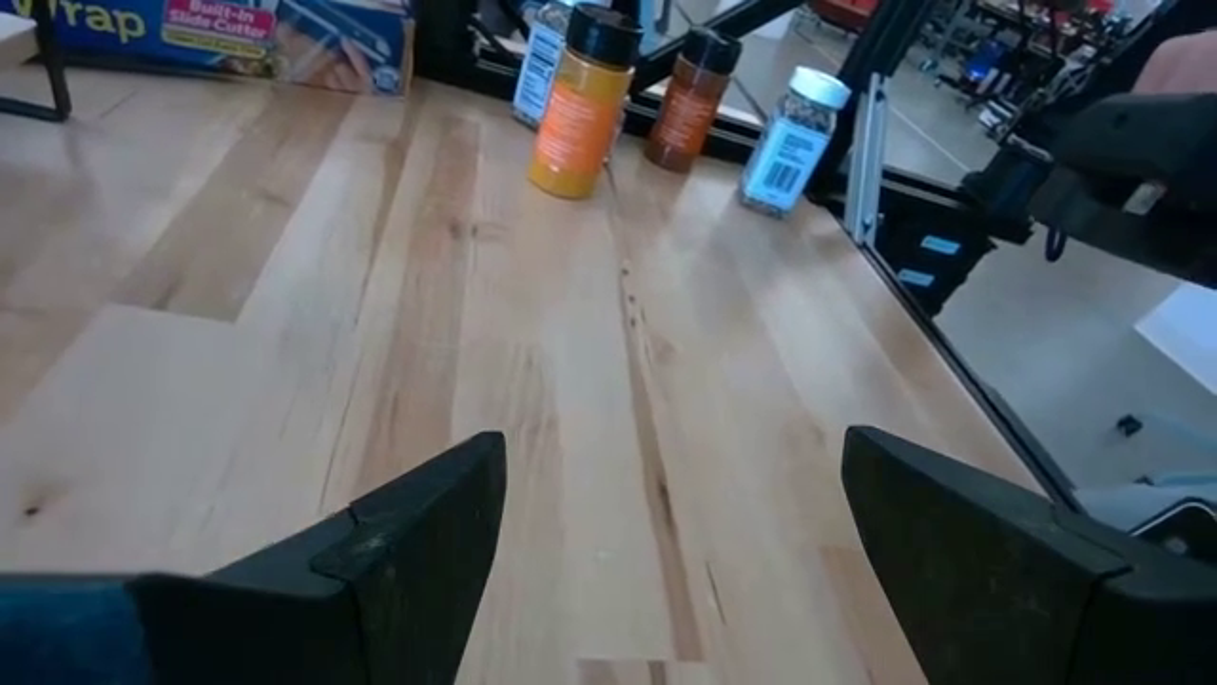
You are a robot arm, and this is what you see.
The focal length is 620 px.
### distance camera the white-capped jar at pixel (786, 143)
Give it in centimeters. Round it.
47 centimeters

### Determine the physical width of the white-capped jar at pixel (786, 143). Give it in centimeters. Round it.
4 centimeters

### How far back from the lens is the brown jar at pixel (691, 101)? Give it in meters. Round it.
0.48 meters

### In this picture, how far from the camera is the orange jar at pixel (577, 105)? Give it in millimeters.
379 millimeters

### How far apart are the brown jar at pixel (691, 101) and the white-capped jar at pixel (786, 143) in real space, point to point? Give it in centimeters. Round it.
8 centimeters

